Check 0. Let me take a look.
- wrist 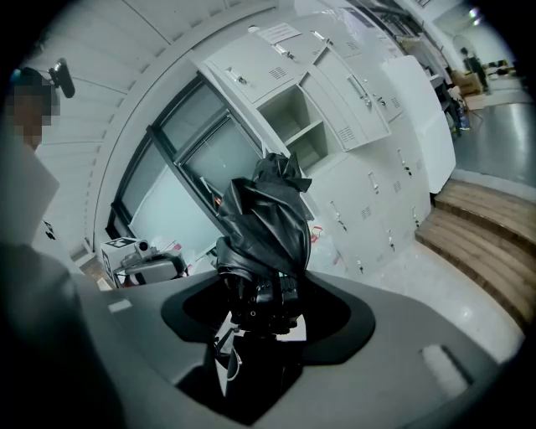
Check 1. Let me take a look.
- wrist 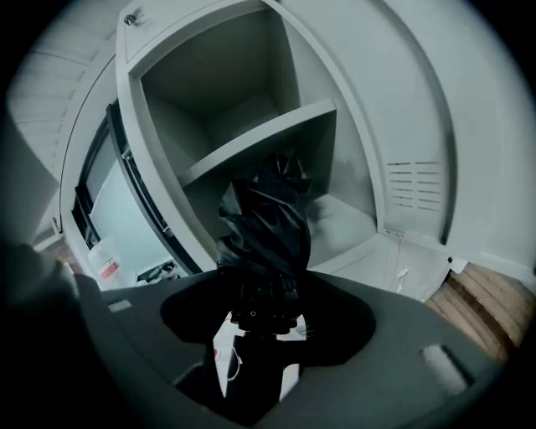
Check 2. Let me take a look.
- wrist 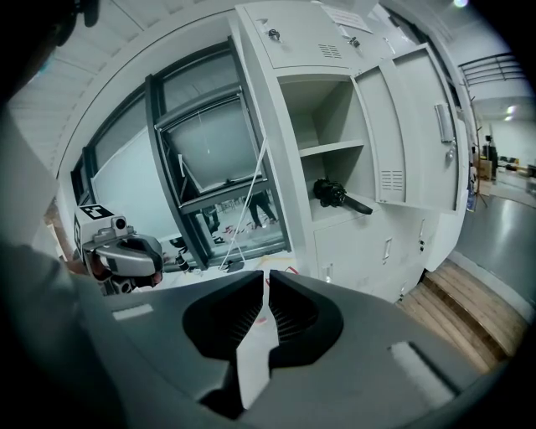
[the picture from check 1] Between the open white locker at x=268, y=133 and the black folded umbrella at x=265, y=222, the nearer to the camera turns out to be the black folded umbrella.
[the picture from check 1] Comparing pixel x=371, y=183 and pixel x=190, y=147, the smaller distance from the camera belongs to pixel x=371, y=183.
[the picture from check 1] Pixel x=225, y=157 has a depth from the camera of 16 centimeters.
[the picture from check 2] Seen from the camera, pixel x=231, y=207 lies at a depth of 120 centimeters.
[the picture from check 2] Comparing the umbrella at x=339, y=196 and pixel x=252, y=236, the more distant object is pixel x=252, y=236.
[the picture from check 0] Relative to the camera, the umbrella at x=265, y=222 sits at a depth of 10 centimeters.
